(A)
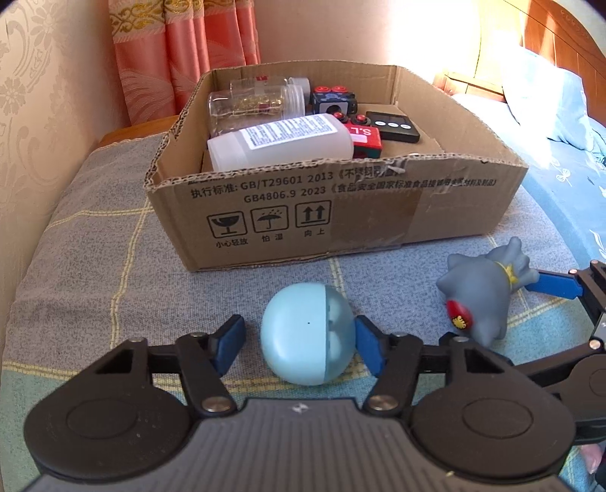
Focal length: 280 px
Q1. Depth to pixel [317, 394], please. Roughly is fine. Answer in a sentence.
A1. The range from the camera to pixel [317, 394] is 0.14m.

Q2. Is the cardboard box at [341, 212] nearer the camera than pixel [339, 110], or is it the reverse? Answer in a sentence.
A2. The nearer to the camera, of the cardboard box at [341, 212] and pixel [339, 110], is the cardboard box at [341, 212].

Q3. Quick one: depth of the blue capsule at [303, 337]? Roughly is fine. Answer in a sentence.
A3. The blue capsule at [303, 337] is at a depth of 0.13m.

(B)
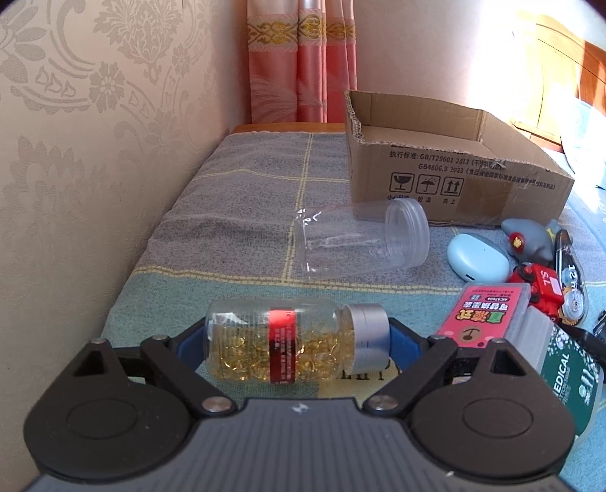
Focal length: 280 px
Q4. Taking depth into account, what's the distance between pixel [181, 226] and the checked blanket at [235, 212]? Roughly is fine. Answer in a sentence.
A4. The vector from pixel [181, 226] to the checked blanket at [235, 212] has a length of 0.05m.

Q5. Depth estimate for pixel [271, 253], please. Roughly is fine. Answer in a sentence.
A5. The camera depth at pixel [271, 253] is 0.23m.

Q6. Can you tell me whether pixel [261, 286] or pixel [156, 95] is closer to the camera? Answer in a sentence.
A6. Of pixel [261, 286] and pixel [156, 95], the camera is closer to pixel [261, 286].

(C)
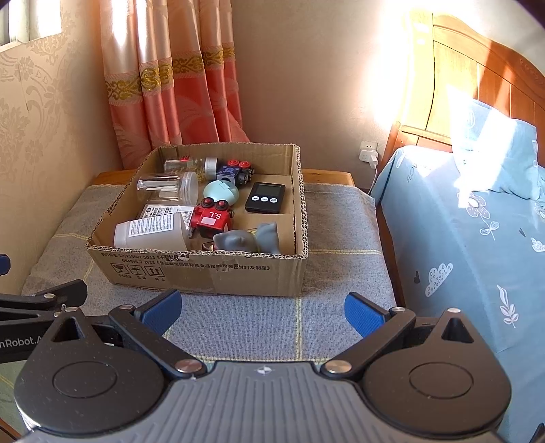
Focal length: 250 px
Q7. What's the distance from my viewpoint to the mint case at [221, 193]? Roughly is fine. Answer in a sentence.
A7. The distance from the camera to the mint case at [221, 193] is 0.37m.

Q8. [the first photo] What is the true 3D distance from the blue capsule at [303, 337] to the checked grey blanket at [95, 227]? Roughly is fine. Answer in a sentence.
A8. A string stretched from the blue capsule at [303, 337] to the checked grey blanket at [95, 227] would measure 0.21m.

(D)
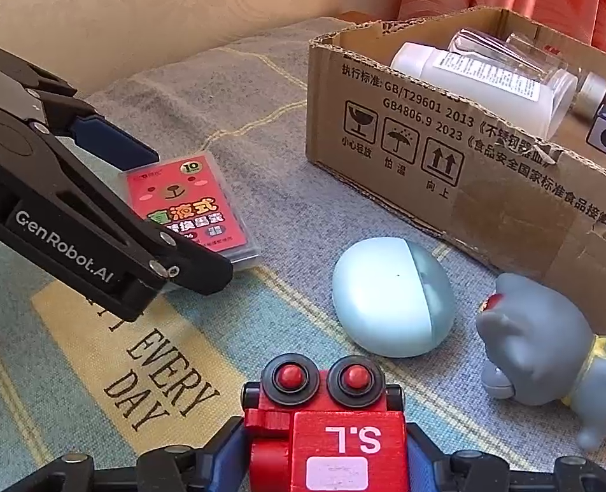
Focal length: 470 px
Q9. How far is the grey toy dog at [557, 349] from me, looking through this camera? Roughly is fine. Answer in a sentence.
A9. By my estimate, the grey toy dog at [557, 349] is 0.15m from the camera.

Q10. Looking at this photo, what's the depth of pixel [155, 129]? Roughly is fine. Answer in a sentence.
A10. Relative to the camera, pixel [155, 129] sits at a depth of 0.31m.

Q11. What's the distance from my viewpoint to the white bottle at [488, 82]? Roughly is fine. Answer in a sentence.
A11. From the viewpoint of this photo, the white bottle at [488, 82] is 0.22m away.

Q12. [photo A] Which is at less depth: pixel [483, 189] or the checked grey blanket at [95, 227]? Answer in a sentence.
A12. Between pixel [483, 189] and the checked grey blanket at [95, 227], the one closer to the camera is pixel [483, 189].

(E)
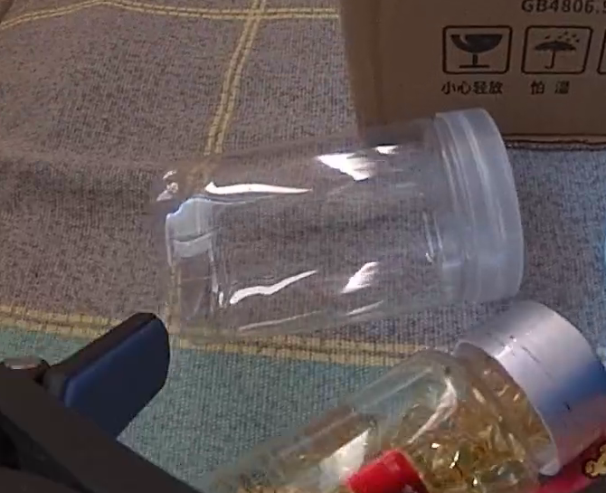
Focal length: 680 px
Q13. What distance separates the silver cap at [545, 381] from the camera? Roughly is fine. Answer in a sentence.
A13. Looking through the camera, the silver cap at [545, 381] is about 0.14m away.

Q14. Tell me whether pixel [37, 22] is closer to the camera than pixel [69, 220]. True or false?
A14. false

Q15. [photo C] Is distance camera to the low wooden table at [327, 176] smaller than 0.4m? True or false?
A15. false

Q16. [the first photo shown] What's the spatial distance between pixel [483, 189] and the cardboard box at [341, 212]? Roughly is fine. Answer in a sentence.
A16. The cardboard box at [341, 212] lies at a distance from pixel [483, 189] of about 0.10m.

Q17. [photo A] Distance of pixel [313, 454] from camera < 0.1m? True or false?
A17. true

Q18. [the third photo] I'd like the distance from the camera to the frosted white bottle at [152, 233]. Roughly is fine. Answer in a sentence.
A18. From the lens, the frosted white bottle at [152, 233] is about 0.26m away.

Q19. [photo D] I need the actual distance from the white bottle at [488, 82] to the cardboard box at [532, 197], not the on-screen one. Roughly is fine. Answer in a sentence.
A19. Between the white bottle at [488, 82] and the cardboard box at [532, 197], the distance is 0.07m.

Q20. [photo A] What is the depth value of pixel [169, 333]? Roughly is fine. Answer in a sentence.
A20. Pixel [169, 333] appears at a camera distance of 0.16m.

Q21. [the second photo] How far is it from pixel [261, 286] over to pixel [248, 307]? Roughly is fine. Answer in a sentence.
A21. Pixel [261, 286] and pixel [248, 307] sit about 0.08m from each other.

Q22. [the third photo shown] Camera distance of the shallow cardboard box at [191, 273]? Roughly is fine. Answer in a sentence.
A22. The camera depth at the shallow cardboard box at [191, 273] is 0.26m.

